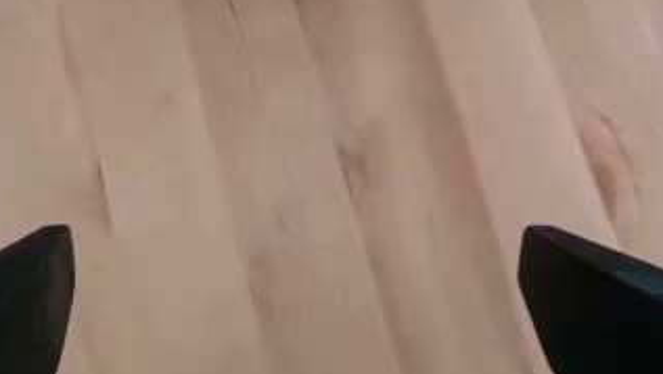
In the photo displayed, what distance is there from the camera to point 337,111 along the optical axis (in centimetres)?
26.9

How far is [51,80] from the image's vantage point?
26.3 centimetres

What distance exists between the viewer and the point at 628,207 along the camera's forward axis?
27.1 cm

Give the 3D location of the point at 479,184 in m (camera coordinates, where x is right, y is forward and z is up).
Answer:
(0.056, 0.268, 0.001)

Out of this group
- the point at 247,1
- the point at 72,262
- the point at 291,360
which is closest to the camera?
the point at 72,262

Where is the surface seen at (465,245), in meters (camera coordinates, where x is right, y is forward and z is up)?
(0.049, 0.264, -0.021)

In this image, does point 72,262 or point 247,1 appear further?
point 247,1

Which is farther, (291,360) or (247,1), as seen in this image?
(247,1)

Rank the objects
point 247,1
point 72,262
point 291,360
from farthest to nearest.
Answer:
point 247,1 > point 291,360 > point 72,262

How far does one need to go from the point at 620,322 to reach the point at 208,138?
0.644 feet

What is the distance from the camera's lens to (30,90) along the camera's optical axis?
0.857 ft

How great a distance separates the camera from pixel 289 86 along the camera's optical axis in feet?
0.882

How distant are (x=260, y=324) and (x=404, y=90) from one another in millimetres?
107

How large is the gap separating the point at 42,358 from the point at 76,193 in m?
0.180

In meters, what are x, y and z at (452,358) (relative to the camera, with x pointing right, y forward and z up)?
(0.043, 0.257, -0.061)

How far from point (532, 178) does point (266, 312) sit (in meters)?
0.113

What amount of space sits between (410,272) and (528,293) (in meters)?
0.149

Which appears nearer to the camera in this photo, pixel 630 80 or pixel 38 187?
pixel 38 187

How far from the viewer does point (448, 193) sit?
267 millimetres

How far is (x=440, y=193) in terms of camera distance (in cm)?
26.6

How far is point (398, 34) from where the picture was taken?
0.903 feet

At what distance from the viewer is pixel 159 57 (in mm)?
267

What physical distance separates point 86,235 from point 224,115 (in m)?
0.071
